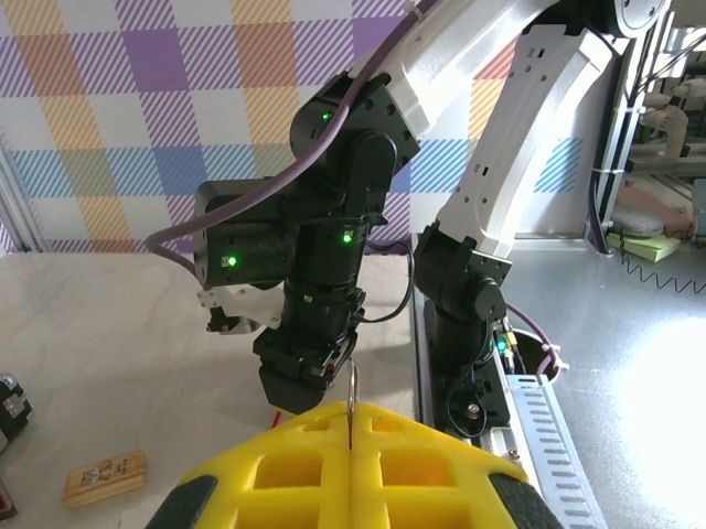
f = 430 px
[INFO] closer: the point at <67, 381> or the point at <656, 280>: the point at <67, 381>
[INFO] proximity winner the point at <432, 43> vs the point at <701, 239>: the point at <432, 43>
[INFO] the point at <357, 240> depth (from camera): 31 cm
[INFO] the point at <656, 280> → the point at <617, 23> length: 41 cm
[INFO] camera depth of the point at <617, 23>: 31 cm
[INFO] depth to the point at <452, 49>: 28 cm
